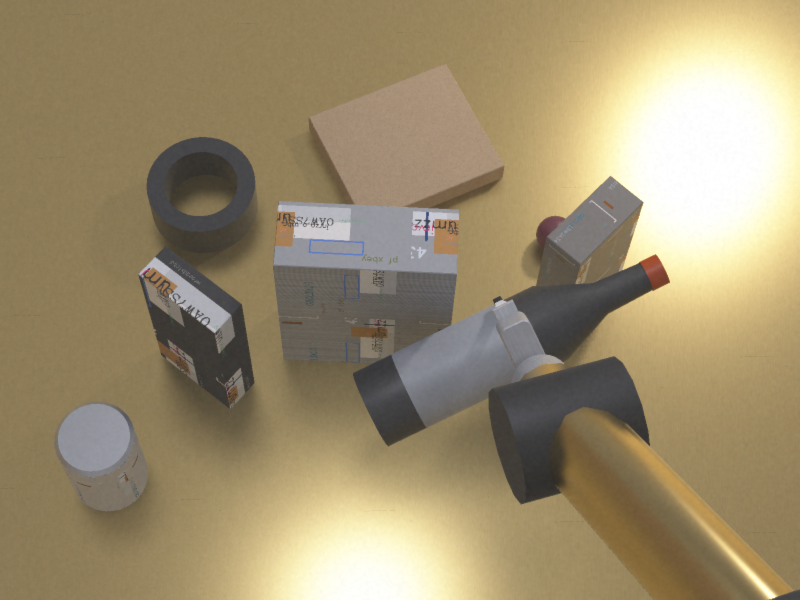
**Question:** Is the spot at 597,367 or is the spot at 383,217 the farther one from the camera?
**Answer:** The spot at 383,217 is further.

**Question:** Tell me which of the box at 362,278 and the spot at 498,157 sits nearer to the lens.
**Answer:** The box at 362,278 is in front.

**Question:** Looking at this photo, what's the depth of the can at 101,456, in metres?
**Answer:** The camera is 1.49 m from the can at 101,456.

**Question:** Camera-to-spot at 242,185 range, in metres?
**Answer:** About 1.68 m from the camera.

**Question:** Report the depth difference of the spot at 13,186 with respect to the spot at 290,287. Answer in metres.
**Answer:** 0.23 m, approximately.

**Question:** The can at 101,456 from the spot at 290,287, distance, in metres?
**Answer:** Roughly 0.23 m.

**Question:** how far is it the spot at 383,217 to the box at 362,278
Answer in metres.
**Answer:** Around 0.06 m.

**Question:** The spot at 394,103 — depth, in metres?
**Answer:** 1.75 m from the camera.

